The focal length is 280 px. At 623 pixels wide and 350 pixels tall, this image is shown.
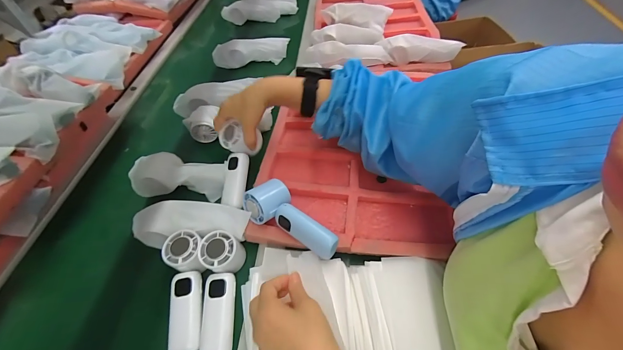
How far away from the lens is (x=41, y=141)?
0.470 m

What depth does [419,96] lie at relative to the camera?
0.334 meters

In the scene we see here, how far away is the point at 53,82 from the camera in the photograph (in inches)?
21.98

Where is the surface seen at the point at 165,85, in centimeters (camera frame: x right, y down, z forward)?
(-49.9, -30.7, 94.7)

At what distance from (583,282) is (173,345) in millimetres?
409

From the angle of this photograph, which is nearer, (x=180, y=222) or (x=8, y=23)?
(x=180, y=222)

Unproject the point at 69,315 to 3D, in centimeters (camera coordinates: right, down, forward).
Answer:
(-38.5, 22.3, 44.1)

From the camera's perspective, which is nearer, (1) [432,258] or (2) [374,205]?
(1) [432,258]

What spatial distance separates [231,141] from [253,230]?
16.0 centimetres

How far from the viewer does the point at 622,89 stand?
155 millimetres

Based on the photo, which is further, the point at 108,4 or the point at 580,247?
the point at 108,4

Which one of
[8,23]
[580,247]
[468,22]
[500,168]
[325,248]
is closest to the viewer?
[580,247]

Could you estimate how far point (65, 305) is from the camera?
448mm

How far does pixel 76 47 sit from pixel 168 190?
53.7cm

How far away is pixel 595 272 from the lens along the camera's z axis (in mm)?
170

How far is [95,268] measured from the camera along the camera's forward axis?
49.9cm

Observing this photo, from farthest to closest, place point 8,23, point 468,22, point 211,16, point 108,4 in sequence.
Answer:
point 8,23, point 468,22, point 211,16, point 108,4

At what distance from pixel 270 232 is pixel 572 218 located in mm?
339

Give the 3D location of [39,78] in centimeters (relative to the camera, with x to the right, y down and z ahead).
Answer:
(-54.5, -19.3, 55.5)

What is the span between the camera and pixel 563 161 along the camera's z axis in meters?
0.177

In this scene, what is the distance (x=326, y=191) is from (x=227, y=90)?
13.58 inches

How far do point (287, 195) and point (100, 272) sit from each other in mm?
378

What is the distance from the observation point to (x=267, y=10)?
0.905 metres
